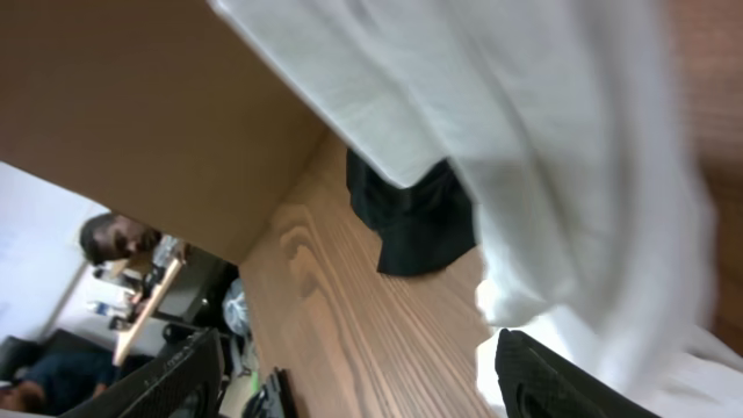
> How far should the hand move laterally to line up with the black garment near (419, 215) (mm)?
58 mm right
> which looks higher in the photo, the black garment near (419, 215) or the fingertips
the black garment near (419, 215)
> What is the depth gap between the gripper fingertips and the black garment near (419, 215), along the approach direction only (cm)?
32 cm
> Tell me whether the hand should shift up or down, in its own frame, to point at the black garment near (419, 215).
down
